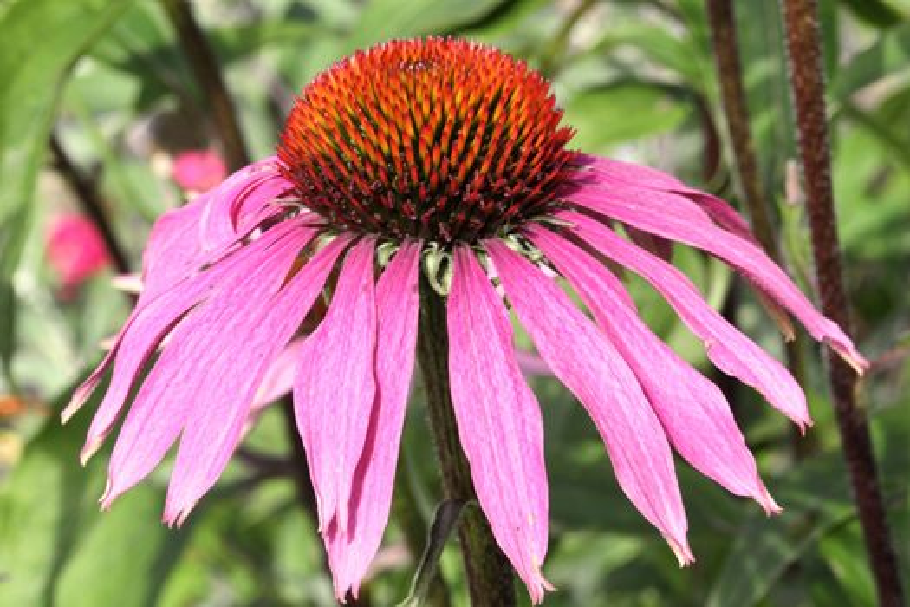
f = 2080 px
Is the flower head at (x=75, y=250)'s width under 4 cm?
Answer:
yes
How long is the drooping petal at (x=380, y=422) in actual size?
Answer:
Based on the photo, the length of the drooping petal at (x=380, y=422) is estimated at 4.0 cm.
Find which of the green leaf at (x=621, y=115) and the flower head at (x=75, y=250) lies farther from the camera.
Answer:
In terms of distance to the camera, between the green leaf at (x=621, y=115) and the flower head at (x=75, y=250) the larger belongs to the flower head.
